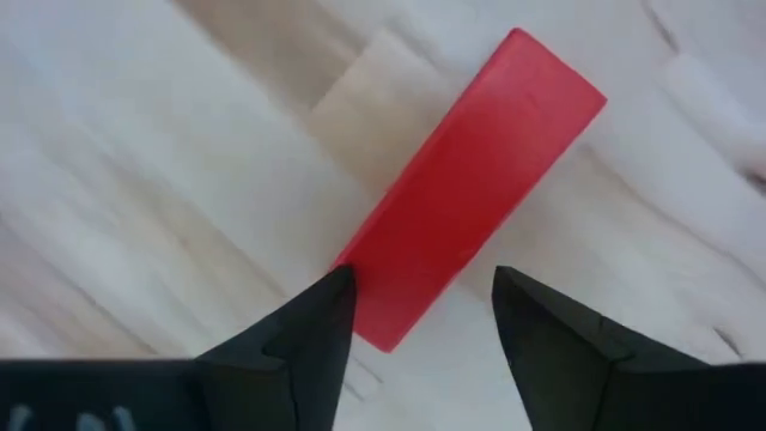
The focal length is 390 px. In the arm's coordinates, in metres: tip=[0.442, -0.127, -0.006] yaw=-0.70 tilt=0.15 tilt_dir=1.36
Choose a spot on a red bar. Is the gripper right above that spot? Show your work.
Red bar: pixel (466, 237)
Where the gripper would land: (426, 285)
Error right in the image ≈ 0.009 m
Error up in the image ≈ 0.017 m
Image right, in the arm's axes = (cos(yaw), sin(yaw)) = (cos(-0.70), sin(-0.70)) = (0.765, -0.644)
Image up, in the arm's axes = (-sin(yaw), cos(yaw)) = (0.644, 0.765)
Move = error right * image right + error up * image up = 0.009 * (0.765, -0.644) + 0.017 * (0.644, 0.765) = (0.018, 0.007) m
Goal = tip + move = (0.442, -0.127) + (0.018, 0.007) = (0.460, -0.120) m
Distance to move = sqrt(0.018^2 + 0.007^2) = 0.019 m
Lined up (within 0.02 m)? 0.019 < 0.02, so yes
